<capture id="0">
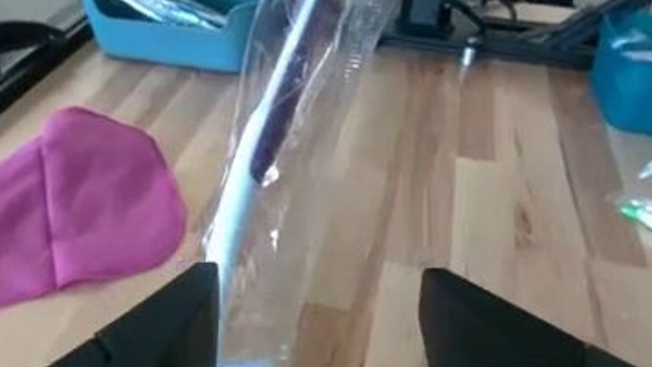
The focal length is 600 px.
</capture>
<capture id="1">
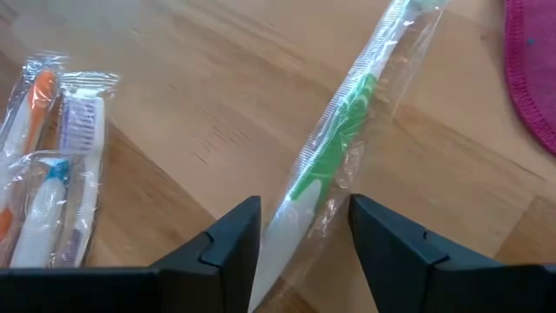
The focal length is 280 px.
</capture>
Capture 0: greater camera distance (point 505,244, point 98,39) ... point 98,39
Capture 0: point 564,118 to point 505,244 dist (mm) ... 207
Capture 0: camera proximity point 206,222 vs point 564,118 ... point 206,222
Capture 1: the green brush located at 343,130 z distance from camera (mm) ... 116
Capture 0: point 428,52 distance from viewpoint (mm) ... 681
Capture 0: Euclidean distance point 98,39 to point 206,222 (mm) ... 300
